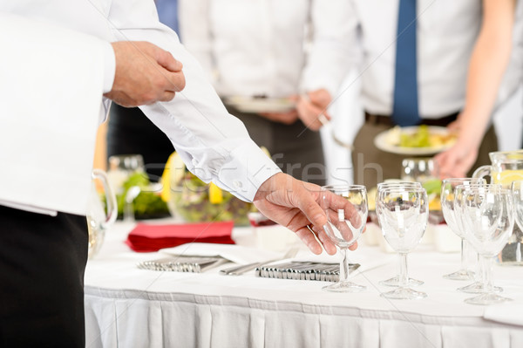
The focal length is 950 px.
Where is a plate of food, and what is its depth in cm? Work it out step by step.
Position in the image: (415, 139)
Endpoints: (374, 141), (456, 139)
Apparent size = sqrt((456 - 374)^2 + (141 - 139)^2) = 82 px
Physical size ≈ 25.3 cm
Depth = focal length * physical size / apparent size = 950 * 25.3 / 82 = 293.1 cm
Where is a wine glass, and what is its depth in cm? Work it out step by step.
Position in the image: (485, 229)
Endpoints: (484, 185), (490, 303)
Apparent size = sqrt((490 - 484)^2 + (303 - 185)^2) = 118 px
Physical size ≈ 16.2 cm
Depth = focal length * physical size / apparent size = 950 * 16.2 / 118 = 130.4 cm
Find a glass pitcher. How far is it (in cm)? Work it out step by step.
Position in the image: (99, 212)
Endpoints: (91, 257), (103, 171)
Apparent size = sqrt((103 - 91)^2 + (257 - 171)^2) = 87 px
Physical size ≈ 15.2 cm
Depth = focal length * physical size / apparent size = 950 * 15.2 / 87 = 166.0 cm
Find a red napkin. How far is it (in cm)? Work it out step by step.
Position in the image: (178, 235)
Endpoints: (125, 241), (232, 230)
Apparent size = sqrt((232 - 125)^2 + (241 - 230)^2) = 108 px
Physical size ≈ 19.4 cm
Depth = focal length * physical size / apparent size = 950 * 19.4 / 108 = 170.6 cm
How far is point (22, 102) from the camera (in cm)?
117.4
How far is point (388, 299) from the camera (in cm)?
130.9
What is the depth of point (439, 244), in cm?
162.4
